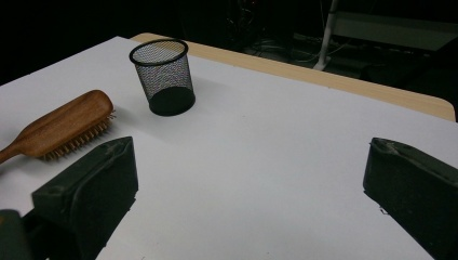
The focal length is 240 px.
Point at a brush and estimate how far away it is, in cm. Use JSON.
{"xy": [65, 125], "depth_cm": 33.2}
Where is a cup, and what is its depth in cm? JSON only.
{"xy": [162, 76], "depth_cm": 34.4}
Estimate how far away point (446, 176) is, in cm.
6.2
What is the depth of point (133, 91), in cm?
45.9
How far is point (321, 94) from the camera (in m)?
0.412
